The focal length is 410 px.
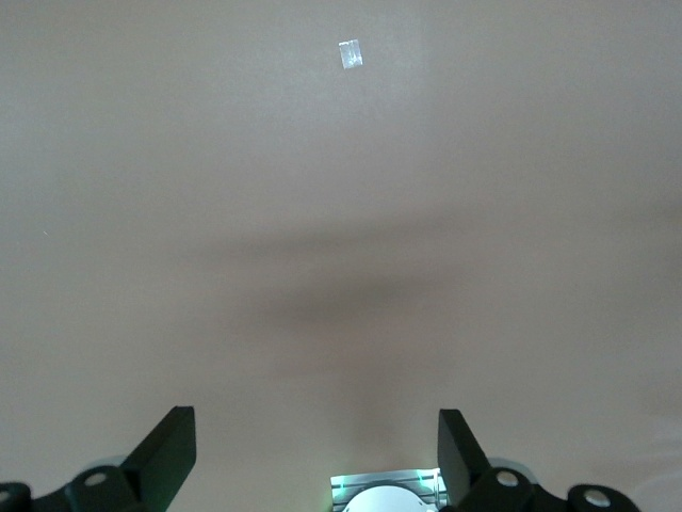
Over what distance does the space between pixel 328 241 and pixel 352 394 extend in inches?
9.64

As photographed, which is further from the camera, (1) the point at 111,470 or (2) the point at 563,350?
(2) the point at 563,350

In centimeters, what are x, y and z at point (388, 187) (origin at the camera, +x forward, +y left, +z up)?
(54.8, -5.8, 9.7)

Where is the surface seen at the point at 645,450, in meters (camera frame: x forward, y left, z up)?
(0.679, -0.498, -0.315)

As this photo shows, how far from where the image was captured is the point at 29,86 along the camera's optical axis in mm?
505

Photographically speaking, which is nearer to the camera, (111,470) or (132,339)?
(111,470)

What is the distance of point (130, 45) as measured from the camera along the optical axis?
0.494m

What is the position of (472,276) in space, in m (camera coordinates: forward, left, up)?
(0.586, -0.182, -0.023)

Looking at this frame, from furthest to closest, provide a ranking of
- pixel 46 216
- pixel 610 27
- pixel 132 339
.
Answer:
pixel 132 339
pixel 46 216
pixel 610 27

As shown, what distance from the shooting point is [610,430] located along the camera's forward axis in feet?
2.185

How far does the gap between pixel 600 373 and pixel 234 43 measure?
701mm

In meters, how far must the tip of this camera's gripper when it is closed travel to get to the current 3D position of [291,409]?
0.515

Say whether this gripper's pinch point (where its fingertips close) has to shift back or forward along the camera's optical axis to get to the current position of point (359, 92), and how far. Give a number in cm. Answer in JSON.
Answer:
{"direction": "forward", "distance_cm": 34.9}

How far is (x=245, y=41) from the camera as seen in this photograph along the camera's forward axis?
495 mm

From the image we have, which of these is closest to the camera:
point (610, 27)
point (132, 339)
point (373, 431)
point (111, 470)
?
point (111, 470)

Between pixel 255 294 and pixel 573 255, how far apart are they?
45.4 cm

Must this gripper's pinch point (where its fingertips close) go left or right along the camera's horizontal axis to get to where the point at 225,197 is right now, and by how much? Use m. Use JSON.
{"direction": "left", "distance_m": 0.148}

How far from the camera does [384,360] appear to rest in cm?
62.2

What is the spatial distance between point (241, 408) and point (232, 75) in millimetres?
479

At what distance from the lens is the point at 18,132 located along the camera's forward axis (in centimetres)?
52.0

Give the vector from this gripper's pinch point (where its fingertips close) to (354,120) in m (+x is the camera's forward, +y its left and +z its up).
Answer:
(0.359, -0.023, 0.240)

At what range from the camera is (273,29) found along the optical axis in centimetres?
49.2

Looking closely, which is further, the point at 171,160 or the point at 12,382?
the point at 12,382

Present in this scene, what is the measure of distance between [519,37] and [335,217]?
31.5 cm

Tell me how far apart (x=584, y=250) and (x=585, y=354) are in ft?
0.550

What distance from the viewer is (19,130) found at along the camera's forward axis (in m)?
0.520

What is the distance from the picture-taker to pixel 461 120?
1.722ft
